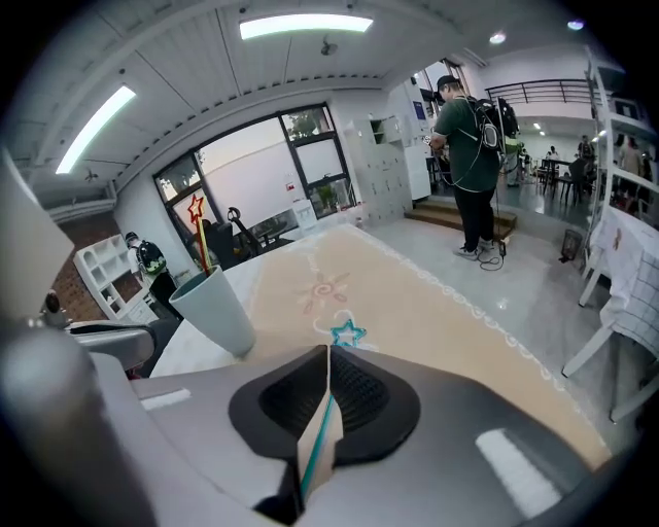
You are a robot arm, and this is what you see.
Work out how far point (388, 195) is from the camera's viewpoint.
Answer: 251.5 centimeters
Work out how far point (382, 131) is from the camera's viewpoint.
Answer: 209.5 centimeters
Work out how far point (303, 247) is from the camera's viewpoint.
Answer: 52.6 centimeters
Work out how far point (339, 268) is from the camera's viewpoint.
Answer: 33.1 centimeters
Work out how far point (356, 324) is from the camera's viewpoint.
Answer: 19.4 centimeters
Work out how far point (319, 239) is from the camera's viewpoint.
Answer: 54.3 centimeters
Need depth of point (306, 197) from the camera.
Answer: 289.4 centimeters
